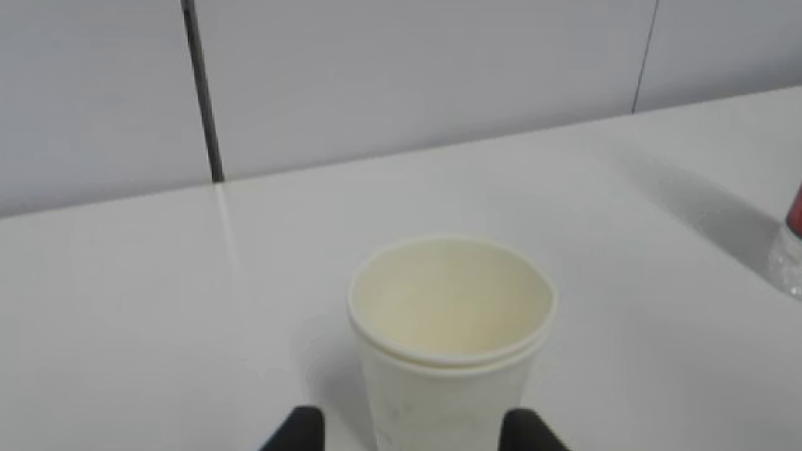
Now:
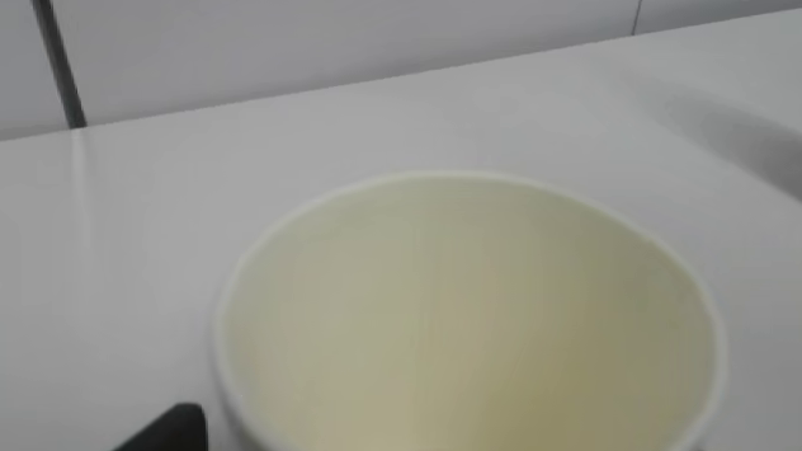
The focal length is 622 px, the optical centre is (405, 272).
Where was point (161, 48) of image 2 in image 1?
[277, 129]
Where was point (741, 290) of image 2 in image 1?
[656, 310]
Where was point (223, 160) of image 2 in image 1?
[317, 208]
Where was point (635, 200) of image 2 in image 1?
[600, 246]
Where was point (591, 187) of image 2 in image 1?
[571, 236]
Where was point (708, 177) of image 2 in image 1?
[659, 232]
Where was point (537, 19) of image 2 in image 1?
[553, 102]
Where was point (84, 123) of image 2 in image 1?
[223, 178]
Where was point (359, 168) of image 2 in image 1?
[409, 216]
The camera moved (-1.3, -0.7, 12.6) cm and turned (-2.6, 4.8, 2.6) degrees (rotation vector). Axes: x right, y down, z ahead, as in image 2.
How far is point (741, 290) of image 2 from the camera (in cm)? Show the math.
Same point in image 1: (656, 310)
Lens distortion: small
Corrected for the turn = (656, 310) rotated by (2.6, -4.8, -2.6) degrees = (598, 271)
Disparity in x = 598 - 741 = -143 px
Pixels from centre = 598 - 405 = 193 px
Depth = (focal length × move right - pixels from centre × move ahead) / disparity = (622 × (-1.3) - 193 × 12.6) / (-143) = (-808.6 - 2431.8) / (-143) = -3240.4 / (-143) = 22.7 cm
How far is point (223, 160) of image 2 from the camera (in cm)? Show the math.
Same point in image 1: (317, 208)
Lens distortion: small
Corrected for the turn = (317, 208) rotated by (2.6, -4.8, -2.6) degrees = (259, 183)
Disparity in x = 259 - 223 = 36 px
Pixels from centre = 259 - 405 = -146 px
Depth = (focal length × move right - pixels from centre × move ahead) / disparity = (622 × (-1.3) - (-146) × 12.6) / 36 = (-808.6 - (-1839.6)) / 36 = 1031 / 36 = 28.6 cm
